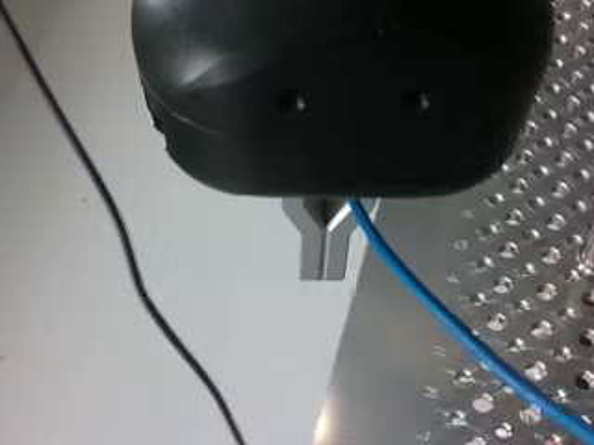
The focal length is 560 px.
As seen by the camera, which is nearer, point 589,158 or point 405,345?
point 405,345

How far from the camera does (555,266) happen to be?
28.3 cm

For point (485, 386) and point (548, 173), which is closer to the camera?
point (485, 386)

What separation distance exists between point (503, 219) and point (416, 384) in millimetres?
101

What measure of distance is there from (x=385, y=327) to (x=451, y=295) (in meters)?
0.038

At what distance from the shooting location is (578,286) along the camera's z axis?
10.85 inches

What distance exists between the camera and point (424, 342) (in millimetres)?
280

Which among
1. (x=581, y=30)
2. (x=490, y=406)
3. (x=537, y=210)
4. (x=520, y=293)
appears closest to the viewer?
(x=490, y=406)

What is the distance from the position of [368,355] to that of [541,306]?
0.086m

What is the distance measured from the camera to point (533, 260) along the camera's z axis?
288mm

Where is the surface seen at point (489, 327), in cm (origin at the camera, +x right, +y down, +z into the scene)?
(9.3, 5.1, 27.6)

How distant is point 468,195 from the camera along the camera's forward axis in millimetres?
317

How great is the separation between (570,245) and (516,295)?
0.039 m

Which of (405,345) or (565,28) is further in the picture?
(565,28)

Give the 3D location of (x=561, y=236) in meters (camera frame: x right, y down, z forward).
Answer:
(0.134, 0.007, 0.291)

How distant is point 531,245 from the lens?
292 millimetres

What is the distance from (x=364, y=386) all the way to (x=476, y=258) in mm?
89

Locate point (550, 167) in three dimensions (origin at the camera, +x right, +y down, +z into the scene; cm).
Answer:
(13.8, -3.0, 31.3)

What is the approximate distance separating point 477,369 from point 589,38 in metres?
0.221

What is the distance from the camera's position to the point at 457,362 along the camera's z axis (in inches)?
10.69

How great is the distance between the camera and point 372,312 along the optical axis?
29.6 cm

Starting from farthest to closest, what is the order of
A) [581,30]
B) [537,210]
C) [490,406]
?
1. [581,30]
2. [537,210]
3. [490,406]

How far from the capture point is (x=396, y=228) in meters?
0.318
